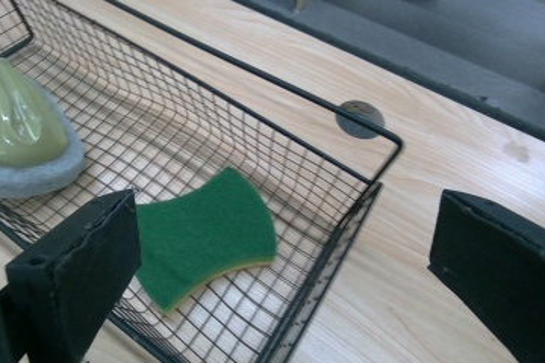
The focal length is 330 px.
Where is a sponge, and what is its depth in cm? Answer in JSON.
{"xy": [206, 230], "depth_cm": 22.5}
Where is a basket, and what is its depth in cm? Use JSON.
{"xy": [164, 130], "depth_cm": 29.9}
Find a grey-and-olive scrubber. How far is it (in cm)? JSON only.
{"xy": [11, 135], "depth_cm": 22.4}
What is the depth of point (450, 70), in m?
1.240
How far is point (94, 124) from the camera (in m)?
0.297
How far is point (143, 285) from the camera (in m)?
0.206
